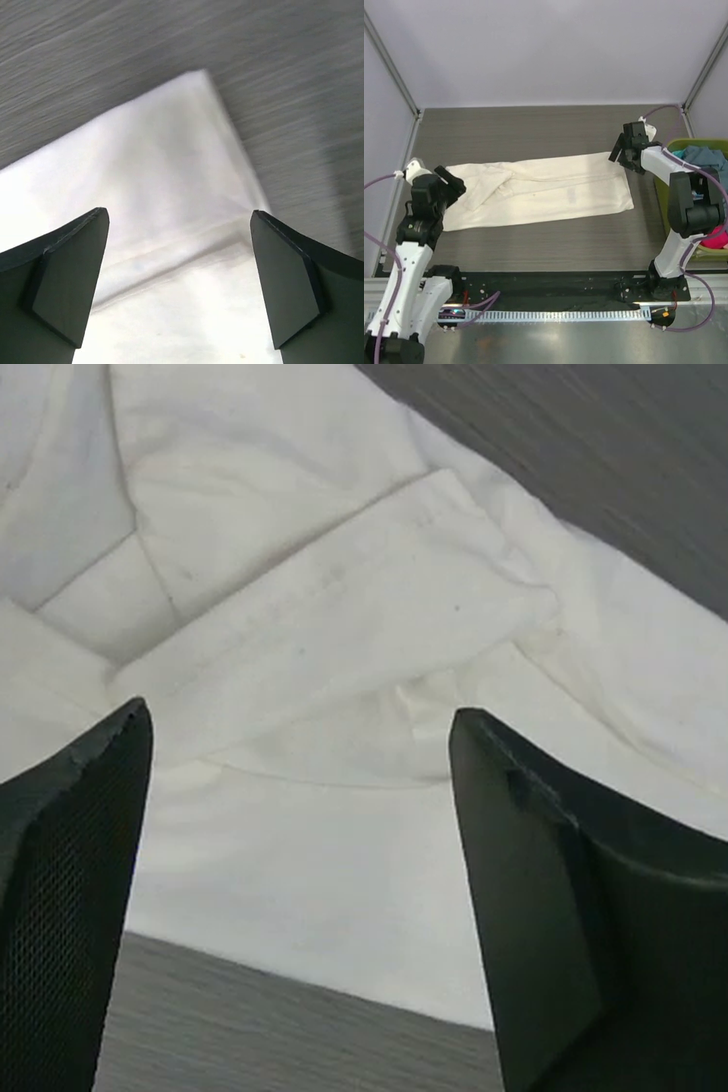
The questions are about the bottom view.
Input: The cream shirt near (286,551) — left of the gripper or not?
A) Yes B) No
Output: A
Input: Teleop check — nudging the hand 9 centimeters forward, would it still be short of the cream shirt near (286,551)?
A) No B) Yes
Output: B
